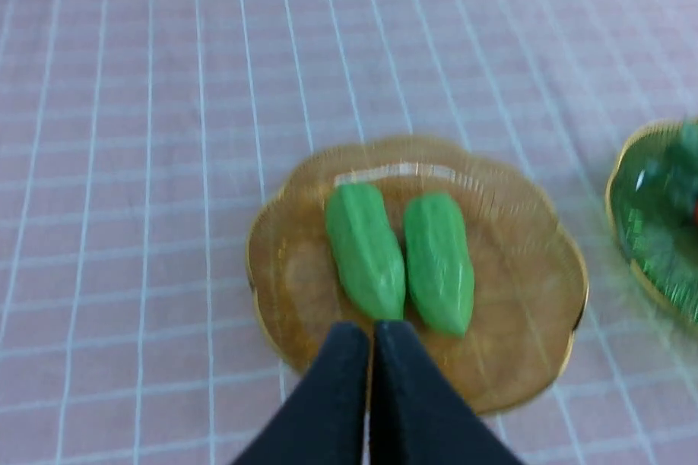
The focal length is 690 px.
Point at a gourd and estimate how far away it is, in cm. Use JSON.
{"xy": [366, 249], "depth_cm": 46.2}
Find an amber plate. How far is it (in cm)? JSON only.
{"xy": [501, 363], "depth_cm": 45.1}
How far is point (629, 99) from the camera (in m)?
0.644
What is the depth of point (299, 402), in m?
0.087
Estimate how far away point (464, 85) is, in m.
0.638
